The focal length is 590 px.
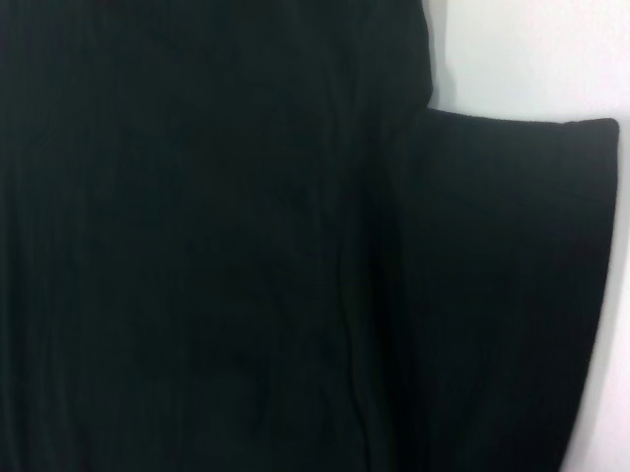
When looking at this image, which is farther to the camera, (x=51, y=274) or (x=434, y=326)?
(x=51, y=274)

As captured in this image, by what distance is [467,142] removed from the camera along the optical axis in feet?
0.841

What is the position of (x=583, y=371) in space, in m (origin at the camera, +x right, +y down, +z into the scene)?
(0.092, 0.047, 0.213)

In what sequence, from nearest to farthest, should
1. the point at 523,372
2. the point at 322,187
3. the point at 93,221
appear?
the point at 523,372
the point at 322,187
the point at 93,221

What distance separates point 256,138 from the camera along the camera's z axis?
1.022 ft

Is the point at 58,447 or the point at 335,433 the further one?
the point at 58,447

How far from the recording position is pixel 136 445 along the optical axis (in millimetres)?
300

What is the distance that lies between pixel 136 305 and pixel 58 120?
168 mm

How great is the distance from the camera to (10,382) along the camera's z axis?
36.1cm

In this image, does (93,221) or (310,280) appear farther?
(93,221)

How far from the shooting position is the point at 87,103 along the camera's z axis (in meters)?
0.401

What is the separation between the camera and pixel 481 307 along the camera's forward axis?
0.772 ft

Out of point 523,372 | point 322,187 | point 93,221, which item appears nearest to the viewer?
point 523,372

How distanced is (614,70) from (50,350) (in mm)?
322

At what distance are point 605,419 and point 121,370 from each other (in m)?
0.232

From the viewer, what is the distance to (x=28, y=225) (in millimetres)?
398

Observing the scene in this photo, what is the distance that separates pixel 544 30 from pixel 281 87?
0.430 feet

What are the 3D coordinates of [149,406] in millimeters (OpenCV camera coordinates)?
(-87, 85, 302)

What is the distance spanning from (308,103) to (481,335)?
143 millimetres

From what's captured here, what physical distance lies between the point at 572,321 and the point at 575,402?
1.13 inches

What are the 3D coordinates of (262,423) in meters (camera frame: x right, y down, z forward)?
(-0.027, 0.084, 0.269)

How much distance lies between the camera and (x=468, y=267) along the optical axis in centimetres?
24.2

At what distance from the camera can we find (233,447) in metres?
0.273
